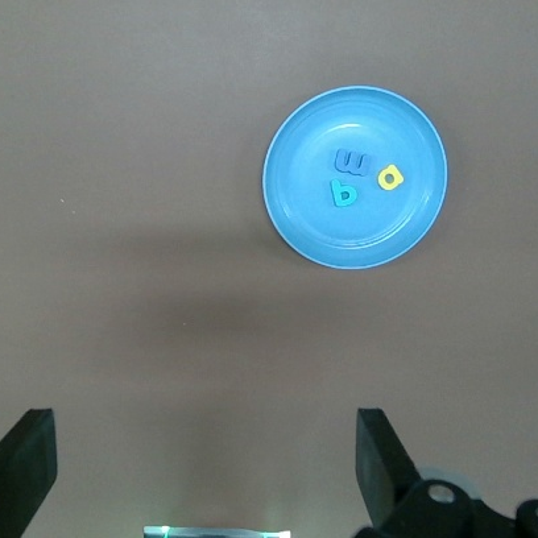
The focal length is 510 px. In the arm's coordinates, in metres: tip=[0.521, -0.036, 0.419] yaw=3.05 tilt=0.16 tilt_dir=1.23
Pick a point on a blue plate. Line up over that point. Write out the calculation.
Blue plate: pixel (355, 174)
Spot straight below the gripper: (245, 192)
Gap right in the picture: about 0.122 m
Gap up in the picture: about 0.019 m
Picture right, in the arm's axes = (cos(yaw), sin(yaw)) = (cos(3.05), sin(3.05)) = (-0.996, 0.091)
Picture up, in the arm's axes = (-sin(yaw), cos(yaw)) = (-0.091, -0.996)
Move = gap right * picture right + gap up * picture up = 0.122 * (-0.996, 0.091) + 0.019 * (-0.091, -0.996) = (-0.123, -0.008) m
Goal = tip + move = (0.521, -0.036) + (-0.123, -0.008) = (0.398, -0.044) m
Distance to move = sqrt((-0.123)^2 + (-0.008)^2) = 0.123 m
Already lined up (within 0.02 m)? 0.123 >= 0.02, so no
